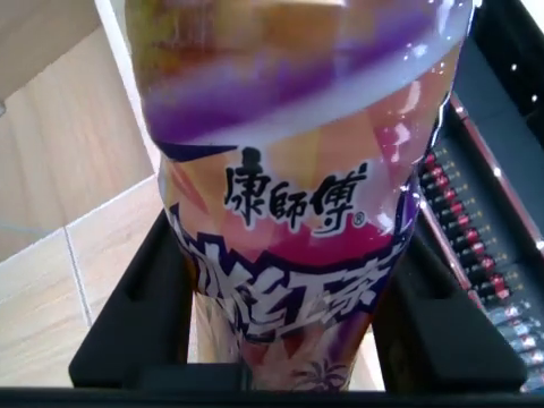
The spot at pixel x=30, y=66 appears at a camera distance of 109.9 cm.
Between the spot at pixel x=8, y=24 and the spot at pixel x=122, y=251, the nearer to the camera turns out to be the spot at pixel x=122, y=251.
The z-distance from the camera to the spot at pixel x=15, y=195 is 112.1 cm.
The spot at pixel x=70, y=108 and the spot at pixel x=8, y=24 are 25.8 cm apart.
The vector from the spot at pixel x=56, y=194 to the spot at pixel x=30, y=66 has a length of 41.3 cm.
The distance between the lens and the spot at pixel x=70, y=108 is 109.2 cm.
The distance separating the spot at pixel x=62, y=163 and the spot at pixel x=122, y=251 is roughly 87.4 cm.
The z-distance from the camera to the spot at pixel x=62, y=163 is 107.1 cm.
